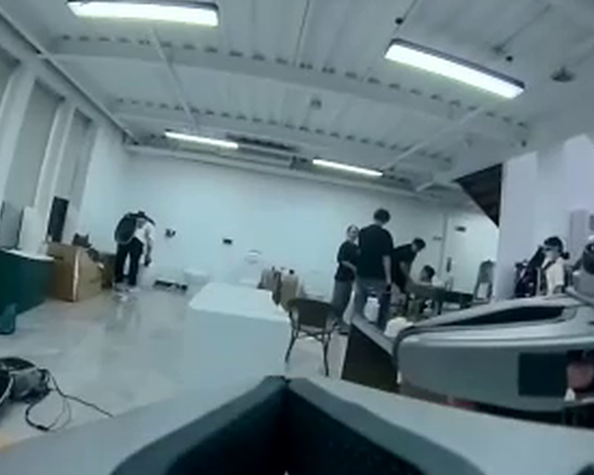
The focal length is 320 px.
If I'm looking through this camera, how far away is point x=251, y=102? Answer in metres. Answer in JSON.
Answer:
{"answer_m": 3.97}
Say the depth of point x=435, y=238. Answer in metres. Answer in JSON.
Answer:
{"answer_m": 5.36}
Between point x=448, y=31 and point x=428, y=104, which is further from where the shot was taken? Answer in JSON.
Answer:
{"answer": "point x=428, y=104"}
Looking at this photo, what's the depth of point x=387, y=199? Answer in metres. Answer in JSON.
Answer:
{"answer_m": 5.16}
Next, the distance between point x=327, y=70 and point x=243, y=318. Answer in metres. Answer in JSON.
Answer:
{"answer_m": 2.47}
Tell me how far into the scene point x=243, y=318 sits, measured from the camera. Answer in metres. Answer in JSON.
Answer:
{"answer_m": 2.23}
Point x=327, y=70 is how far from the camera? Answer in metres. Answer in JSON.
Answer:
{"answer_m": 3.01}
